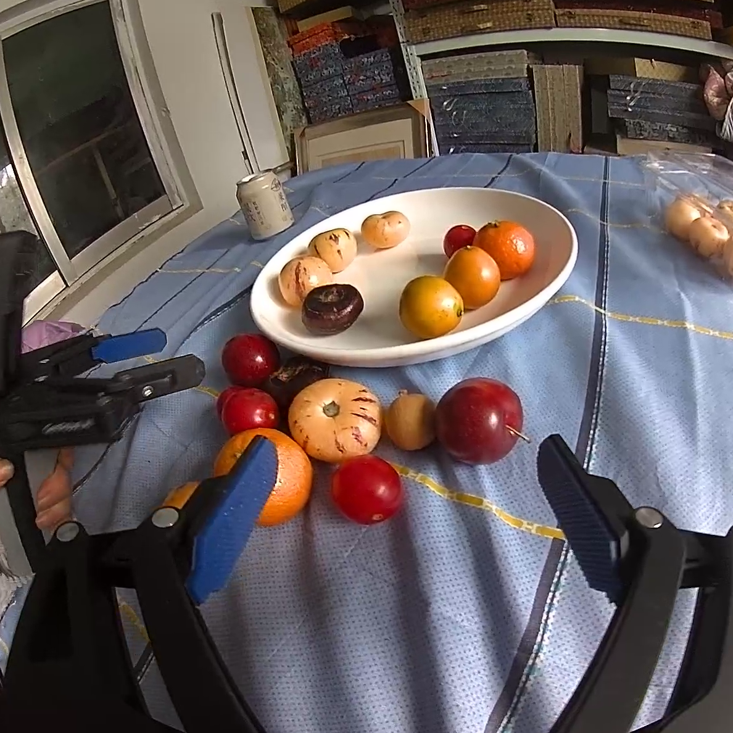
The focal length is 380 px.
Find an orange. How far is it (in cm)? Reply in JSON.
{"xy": [506, 242], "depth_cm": 24.7}
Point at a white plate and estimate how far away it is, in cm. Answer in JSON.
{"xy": [434, 214], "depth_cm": 36.8}
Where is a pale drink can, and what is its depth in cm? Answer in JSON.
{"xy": [263, 200], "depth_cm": 45.1}
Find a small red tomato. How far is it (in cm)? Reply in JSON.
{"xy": [366, 487], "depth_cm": 14.7}
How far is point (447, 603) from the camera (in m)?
0.12
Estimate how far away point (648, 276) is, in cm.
25.1
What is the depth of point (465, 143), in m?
1.29
